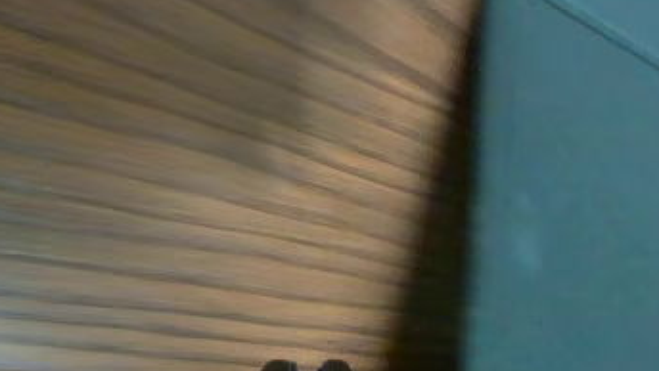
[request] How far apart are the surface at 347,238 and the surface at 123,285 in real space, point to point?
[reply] about 5.1 centimetres
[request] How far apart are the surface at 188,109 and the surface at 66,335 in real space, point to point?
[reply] about 4.7 centimetres
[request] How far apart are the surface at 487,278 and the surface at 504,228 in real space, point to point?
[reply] about 1.2 centimetres
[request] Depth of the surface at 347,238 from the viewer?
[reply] about 14.2 centimetres
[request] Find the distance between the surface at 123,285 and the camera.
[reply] about 11.4 centimetres
